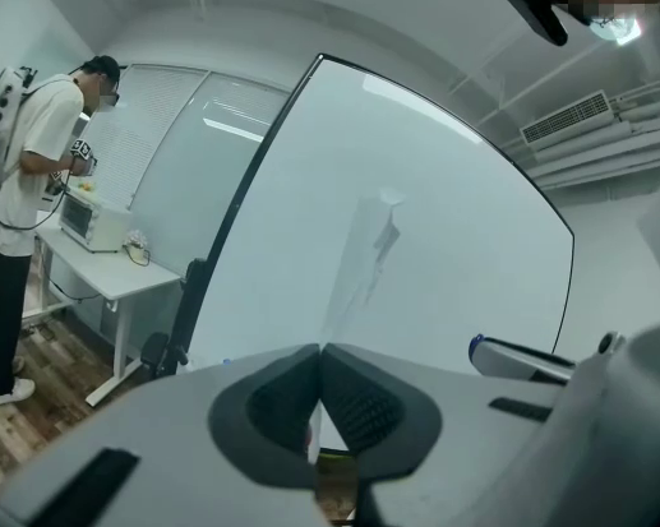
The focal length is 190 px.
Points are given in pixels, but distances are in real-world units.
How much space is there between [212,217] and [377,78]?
1.163m

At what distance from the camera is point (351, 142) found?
0.343 metres

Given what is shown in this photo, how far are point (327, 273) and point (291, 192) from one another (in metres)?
0.161

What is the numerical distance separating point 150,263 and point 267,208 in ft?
3.951

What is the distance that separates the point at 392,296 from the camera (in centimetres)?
35.7

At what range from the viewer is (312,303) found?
33.5 cm

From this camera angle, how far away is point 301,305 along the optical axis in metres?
0.333

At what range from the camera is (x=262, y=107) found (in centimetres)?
110.0

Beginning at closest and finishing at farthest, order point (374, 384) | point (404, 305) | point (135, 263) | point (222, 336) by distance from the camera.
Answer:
point (374, 384), point (222, 336), point (404, 305), point (135, 263)

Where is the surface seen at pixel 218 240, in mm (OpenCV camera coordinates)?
(-196, -39, 307)

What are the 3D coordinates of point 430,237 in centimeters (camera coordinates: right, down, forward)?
(20.5, -5.0, 36.8)

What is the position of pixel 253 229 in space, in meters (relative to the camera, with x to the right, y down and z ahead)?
(-0.134, -0.060, 0.318)

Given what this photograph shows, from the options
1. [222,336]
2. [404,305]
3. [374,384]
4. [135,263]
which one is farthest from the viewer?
[135,263]

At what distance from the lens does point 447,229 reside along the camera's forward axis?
0.375m

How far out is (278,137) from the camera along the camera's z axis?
32.1cm

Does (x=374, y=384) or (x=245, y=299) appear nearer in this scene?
(x=374, y=384)

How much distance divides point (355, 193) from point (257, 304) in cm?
26.9

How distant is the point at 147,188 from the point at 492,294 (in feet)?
6.057

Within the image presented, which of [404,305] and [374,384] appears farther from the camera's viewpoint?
[404,305]

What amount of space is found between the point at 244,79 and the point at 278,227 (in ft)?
5.390

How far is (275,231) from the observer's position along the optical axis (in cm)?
32.4

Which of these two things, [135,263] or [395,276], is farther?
[135,263]

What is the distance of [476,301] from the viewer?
1.285 feet
